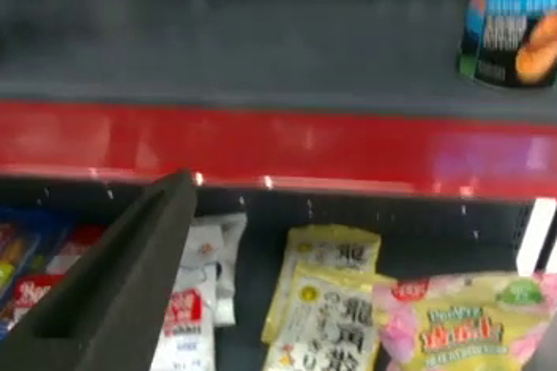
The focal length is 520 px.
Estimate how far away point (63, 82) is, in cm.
28.6
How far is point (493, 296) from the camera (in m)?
0.48
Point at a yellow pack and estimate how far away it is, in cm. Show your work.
Position in the image: (324, 348)
Endpoints: (279, 326), (375, 352)
Size in the image = √((375 − 279)² + (352 − 326)²) = 99 px
Real size ≈ 12.0 cm
Distance from the camera = focal length × real size ÷ size in the image = 520 × 12.0 ÷ 99 = 63.0 cm
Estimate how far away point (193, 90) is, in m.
0.28
